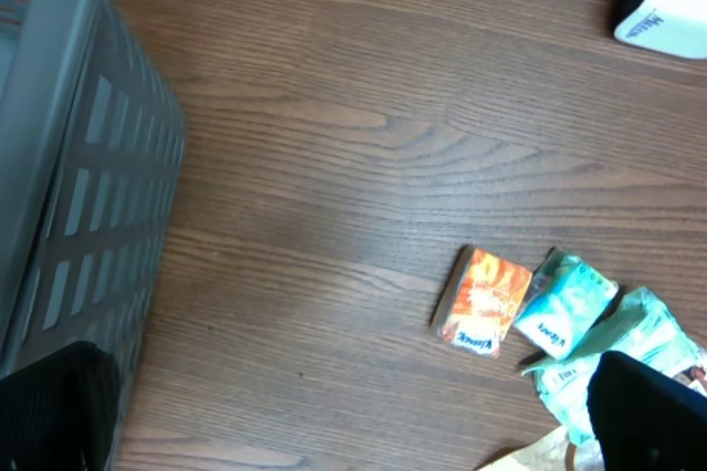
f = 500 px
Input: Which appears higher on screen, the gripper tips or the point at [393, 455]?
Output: the gripper tips
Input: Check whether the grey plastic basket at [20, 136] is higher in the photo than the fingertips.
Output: yes
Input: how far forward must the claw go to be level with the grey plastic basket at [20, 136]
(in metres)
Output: roughly 0.04 metres
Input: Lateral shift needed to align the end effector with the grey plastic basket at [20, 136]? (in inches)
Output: left by 3 inches
